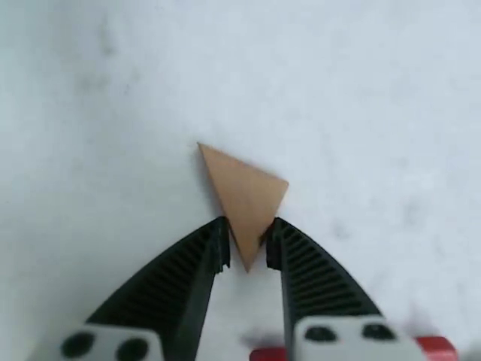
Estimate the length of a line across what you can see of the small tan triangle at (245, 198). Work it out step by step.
Actual span ≈ 2.5 cm
Edge pixels: (222, 207), (287, 182)
Span in pixels = √((287 − 222)² + (207 − 182)²) = 70 px
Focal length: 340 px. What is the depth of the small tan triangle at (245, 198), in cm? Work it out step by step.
Distance = focal length × actual span ÷ span in pixels = 340 × 2.5 ÷ 70 = 12.1 cm
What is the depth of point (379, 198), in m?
0.121
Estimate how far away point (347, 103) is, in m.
0.119
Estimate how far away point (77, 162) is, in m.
0.126
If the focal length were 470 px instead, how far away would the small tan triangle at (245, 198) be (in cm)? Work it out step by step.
Distance = focal length × actual span ÷ span in pixels = 470 × 2.5 ÷ 70 = 16.8 cm
